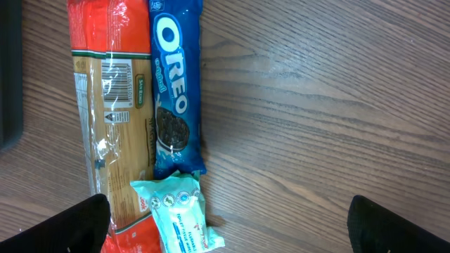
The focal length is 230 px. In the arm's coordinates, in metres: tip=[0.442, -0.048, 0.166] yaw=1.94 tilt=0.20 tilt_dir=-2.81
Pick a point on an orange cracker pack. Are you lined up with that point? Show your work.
Orange cracker pack: at (108, 22)
Where the gripper would land: (224, 118)
Gap right in the image: about -0.098 m
Gap up in the image: about 0.094 m
Image right, in the arm's axes = (cos(yaw), sin(yaw)) = (cos(1.94), sin(1.94)) = (-0.361, 0.933)
Image up, in the arm's axes = (-sin(yaw), cos(yaw)) = (-0.933, -0.361)
Move = gap right * image right + gap up * image up = -0.098 * (-0.361, 0.933) + 0.094 * (-0.933, -0.361) = (-0.052, -0.125) m
Goal = tip + move = (0.442, -0.048) + (-0.052, -0.125) = (0.390, -0.173) m
Length of the move = sqrt((-0.052)^2 + (-0.125)^2) = 0.135 m
Lined up (within 0.02 m)? 0.135 >= 0.02, so no
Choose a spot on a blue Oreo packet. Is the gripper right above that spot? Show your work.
Blue Oreo packet: at (174, 13)
Where the gripper would land: (224, 118)
Gap right in the image: about -0.044 m
Gap up in the image: about 0.102 m
Image right, in the arm's axes = (cos(yaw), sin(yaw)) = (cos(1.94), sin(1.94)) = (-0.361, 0.933)
Image up, in the arm's axes = (-sin(yaw), cos(yaw)) = (-0.933, -0.361)
Move = gap right * image right + gap up * image up = -0.044 * (-0.361, 0.933) + 0.102 * (-0.933, -0.361) = (-0.079, -0.078) m
Goal = tip + move = (0.442, -0.048) + (-0.079, -0.078) = (0.363, -0.126) m
Length of the move = sqrt((-0.079)^2 + (-0.078)^2) = 0.111 m
Lined up (within 0.02 m)? 0.111 >= 0.02, so no
